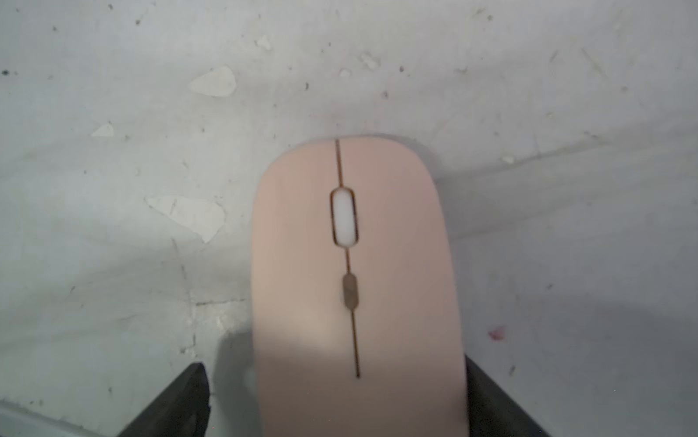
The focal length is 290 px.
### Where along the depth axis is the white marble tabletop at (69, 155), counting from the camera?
4.2 in.

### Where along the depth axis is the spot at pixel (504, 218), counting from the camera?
4.1 in.

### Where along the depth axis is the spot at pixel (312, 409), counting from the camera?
3.2 in.

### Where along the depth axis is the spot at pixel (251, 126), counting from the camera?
4.2 in.

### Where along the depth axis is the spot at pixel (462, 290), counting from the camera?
4.0 in.

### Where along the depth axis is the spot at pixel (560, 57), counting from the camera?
4.2 in.

